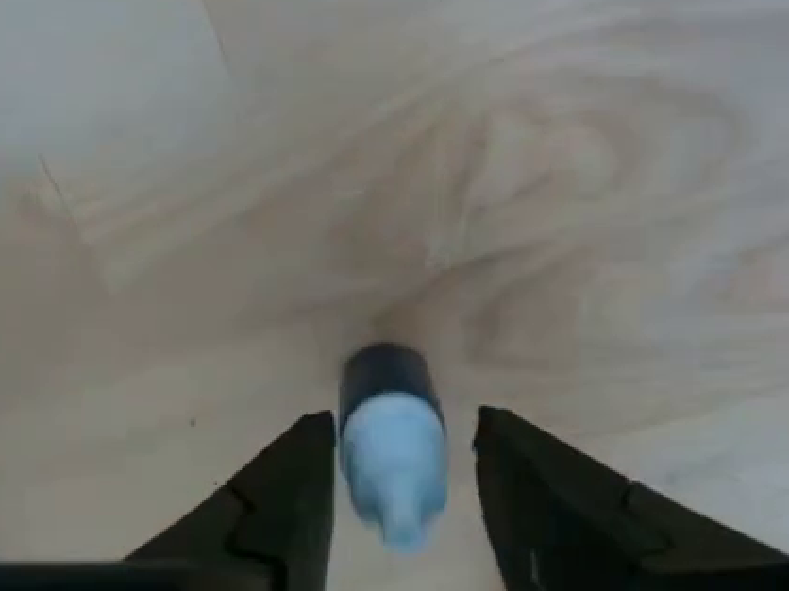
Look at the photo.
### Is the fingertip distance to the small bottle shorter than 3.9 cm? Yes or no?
Yes.

